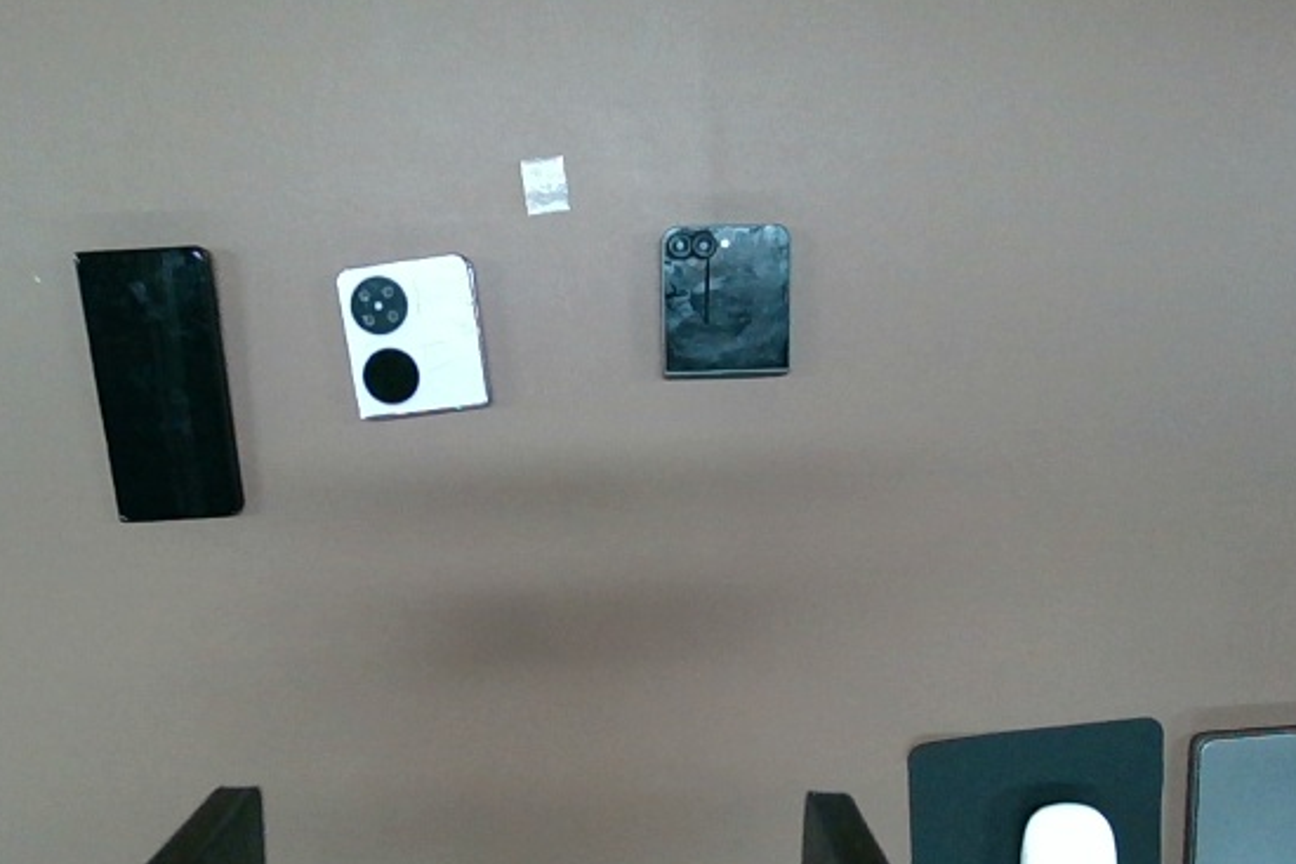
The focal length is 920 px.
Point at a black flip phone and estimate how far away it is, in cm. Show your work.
Location: (724, 300)
Endpoints: (725, 224), (725, 375)
Apparent size = 375 - 224 = 151 px
Real size ≈ 8.4 cm
Depth = focal length × real size / apparent size = 920 × 8.4 / 151 = 51.2 cm
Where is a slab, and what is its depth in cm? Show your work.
Location: (159, 384)
Endpoints: (143, 249), (177, 518)
Apparent size = √((177 - 143)² + (518 - 249)²) = 271 px
Real size ≈ 15.4 cm
Depth = focal length × real size / apparent size = 920 × 15.4 / 271 = 52.3 cm
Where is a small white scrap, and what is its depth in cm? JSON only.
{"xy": [547, 187], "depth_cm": 51.0}
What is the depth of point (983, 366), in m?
0.530
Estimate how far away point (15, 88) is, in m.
0.496
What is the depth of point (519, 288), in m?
0.521
